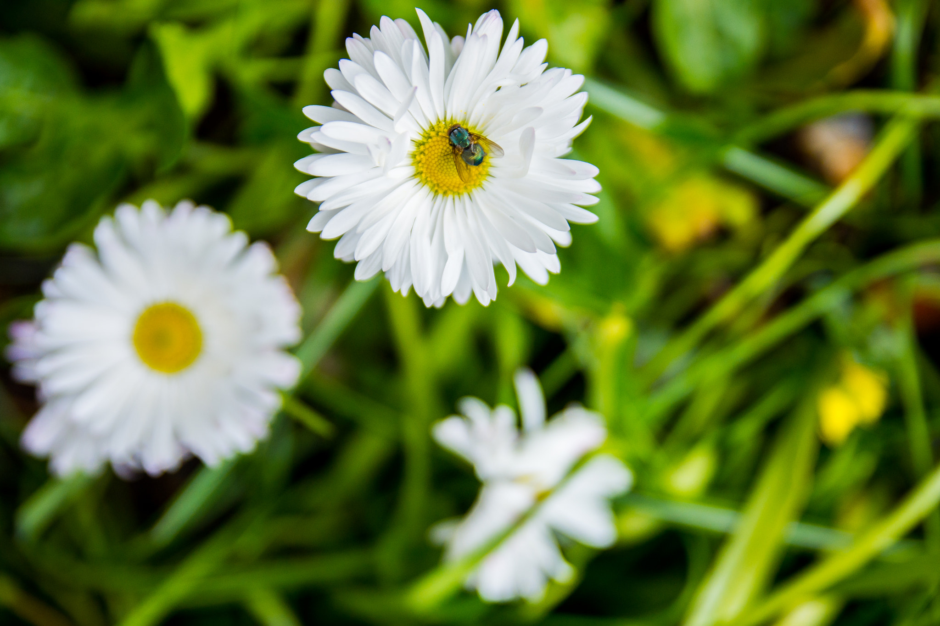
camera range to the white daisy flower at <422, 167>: 7.0 cm
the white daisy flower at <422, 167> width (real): 2.3 cm
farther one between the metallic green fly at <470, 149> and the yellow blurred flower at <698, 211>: the yellow blurred flower
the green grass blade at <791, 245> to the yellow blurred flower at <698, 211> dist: 1.3 cm
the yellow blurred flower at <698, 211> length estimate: 1.4 cm
